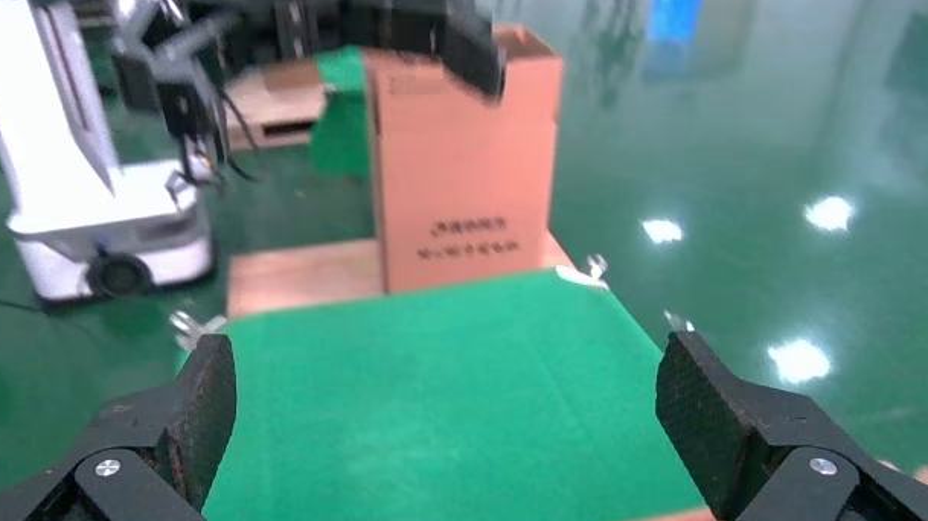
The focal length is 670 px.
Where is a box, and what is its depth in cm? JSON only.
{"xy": [464, 150], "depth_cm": 136.9}
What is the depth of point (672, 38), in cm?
364.5
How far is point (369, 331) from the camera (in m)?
0.884
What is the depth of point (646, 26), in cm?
382.8
